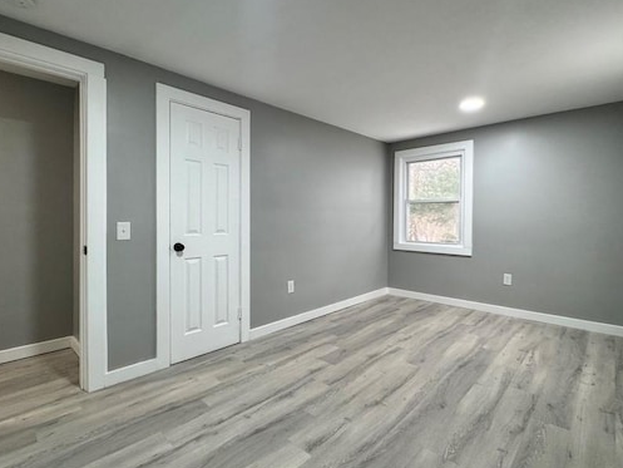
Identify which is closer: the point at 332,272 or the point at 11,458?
the point at 11,458

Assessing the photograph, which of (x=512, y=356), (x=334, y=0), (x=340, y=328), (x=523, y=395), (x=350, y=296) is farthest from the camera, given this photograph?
(x=350, y=296)

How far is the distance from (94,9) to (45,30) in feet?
1.56

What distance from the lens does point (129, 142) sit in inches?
97.0

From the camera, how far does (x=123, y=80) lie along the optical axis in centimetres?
242

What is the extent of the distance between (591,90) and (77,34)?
13.0 ft

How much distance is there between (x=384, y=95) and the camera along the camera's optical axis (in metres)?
3.04

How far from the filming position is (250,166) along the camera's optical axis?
320cm

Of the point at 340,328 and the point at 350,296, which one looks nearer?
the point at 340,328

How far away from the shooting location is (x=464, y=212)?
4.18 m

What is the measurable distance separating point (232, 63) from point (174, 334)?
6.92 feet

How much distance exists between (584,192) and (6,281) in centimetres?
534

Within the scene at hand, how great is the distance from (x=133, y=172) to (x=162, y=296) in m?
0.94

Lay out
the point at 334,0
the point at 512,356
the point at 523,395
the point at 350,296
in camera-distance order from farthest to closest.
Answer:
the point at 350,296 → the point at 512,356 → the point at 523,395 → the point at 334,0

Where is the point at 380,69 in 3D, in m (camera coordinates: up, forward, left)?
(1.24, 2.50, -0.53)

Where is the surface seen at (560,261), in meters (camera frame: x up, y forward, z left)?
(-0.29, 3.51, -2.66)

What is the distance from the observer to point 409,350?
2.93m

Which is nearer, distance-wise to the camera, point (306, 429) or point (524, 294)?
point (306, 429)

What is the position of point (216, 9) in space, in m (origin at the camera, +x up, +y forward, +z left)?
(1.22, 1.84, 0.51)

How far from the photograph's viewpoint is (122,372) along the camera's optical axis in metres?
2.48

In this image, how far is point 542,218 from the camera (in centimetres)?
361

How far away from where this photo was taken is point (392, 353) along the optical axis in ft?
9.45

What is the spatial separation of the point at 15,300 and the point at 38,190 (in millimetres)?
931
